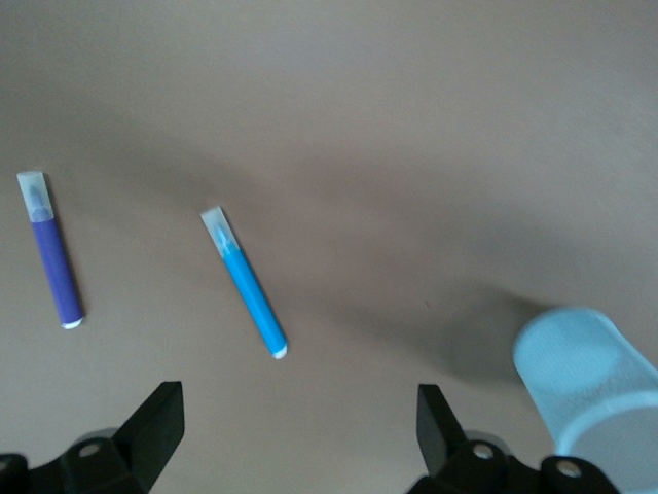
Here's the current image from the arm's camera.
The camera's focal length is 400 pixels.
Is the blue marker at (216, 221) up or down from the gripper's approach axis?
up
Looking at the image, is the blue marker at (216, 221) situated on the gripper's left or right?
left
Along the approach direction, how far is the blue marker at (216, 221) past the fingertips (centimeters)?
14.0 centimeters
